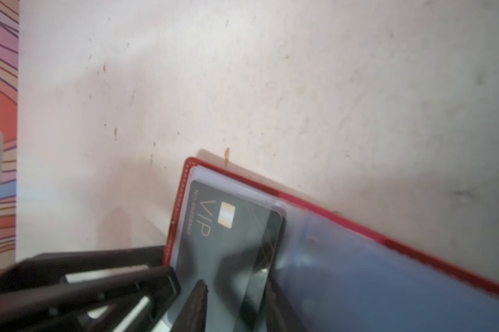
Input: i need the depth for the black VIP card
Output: 100mm
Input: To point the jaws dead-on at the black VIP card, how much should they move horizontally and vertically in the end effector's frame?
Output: right by 0mm / up by 20mm
